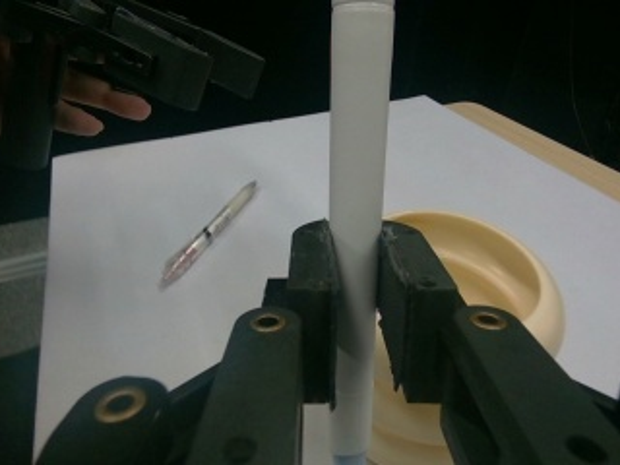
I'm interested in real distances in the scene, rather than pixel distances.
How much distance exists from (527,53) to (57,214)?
1.578 meters

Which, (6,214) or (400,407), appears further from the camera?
(6,214)

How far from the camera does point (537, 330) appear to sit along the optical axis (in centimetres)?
15.4

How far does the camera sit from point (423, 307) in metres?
0.072

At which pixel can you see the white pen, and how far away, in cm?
[359, 155], 7.9 cm

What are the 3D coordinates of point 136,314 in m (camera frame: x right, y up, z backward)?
(-0.116, -0.055, -0.283)

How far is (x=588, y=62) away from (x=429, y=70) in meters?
0.503

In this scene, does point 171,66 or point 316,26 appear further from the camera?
point 316,26

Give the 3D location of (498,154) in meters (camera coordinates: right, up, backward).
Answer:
(0.214, 0.089, -0.473)

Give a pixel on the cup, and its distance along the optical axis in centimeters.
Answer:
[481,291], 21.5 centimeters

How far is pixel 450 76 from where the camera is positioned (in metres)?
1.573

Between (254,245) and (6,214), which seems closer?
(254,245)

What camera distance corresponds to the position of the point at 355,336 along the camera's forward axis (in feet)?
0.334

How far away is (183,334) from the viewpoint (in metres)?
0.271

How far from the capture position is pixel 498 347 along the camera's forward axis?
6.1 cm

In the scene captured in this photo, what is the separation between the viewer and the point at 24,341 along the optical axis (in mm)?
1026

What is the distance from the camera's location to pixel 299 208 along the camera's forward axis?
384 mm

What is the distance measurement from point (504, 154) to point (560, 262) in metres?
0.186

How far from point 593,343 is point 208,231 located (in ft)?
0.935
